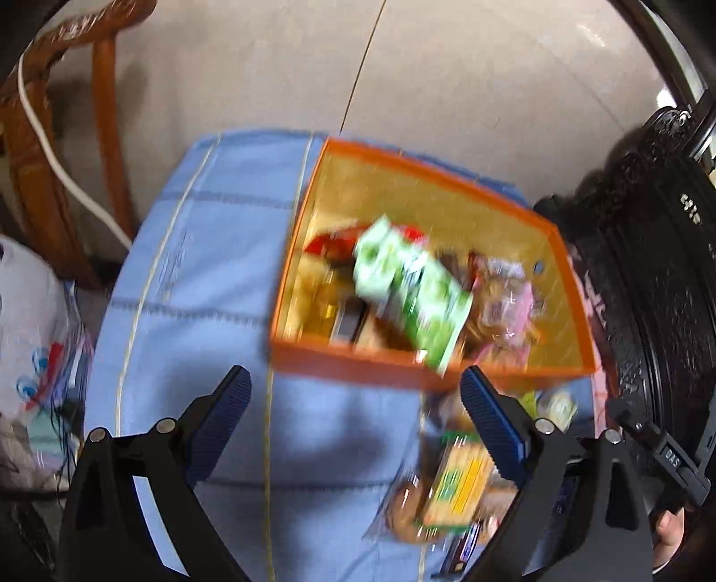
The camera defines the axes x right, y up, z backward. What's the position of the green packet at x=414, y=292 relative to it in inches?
(1.6, 0.1, -7.4)

